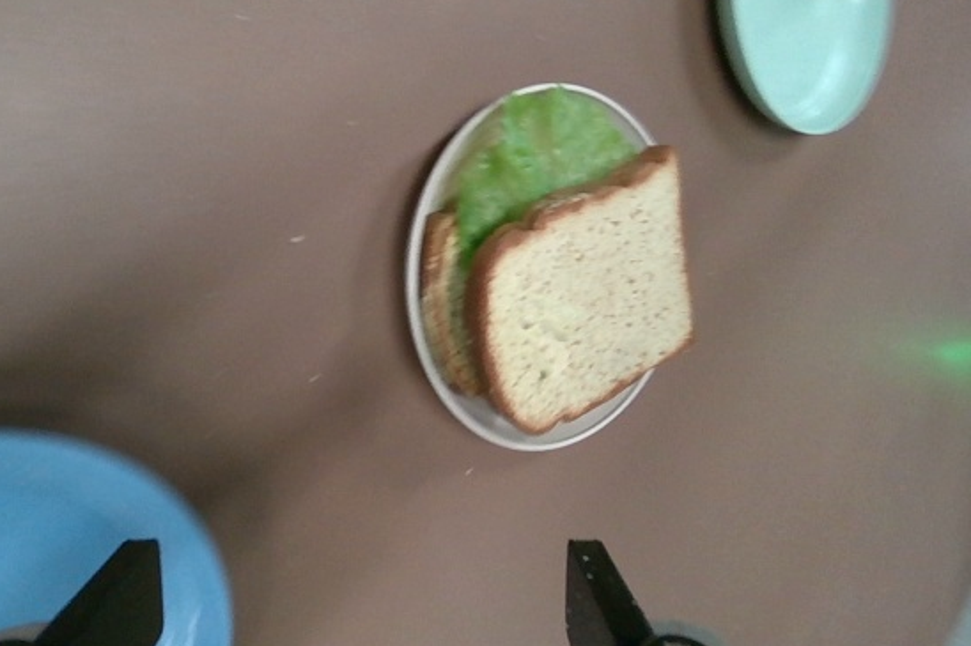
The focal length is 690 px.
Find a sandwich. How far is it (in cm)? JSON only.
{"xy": [555, 296], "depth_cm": 33.4}
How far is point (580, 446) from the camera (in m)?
0.435
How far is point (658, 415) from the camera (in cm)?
47.2
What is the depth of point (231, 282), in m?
0.309
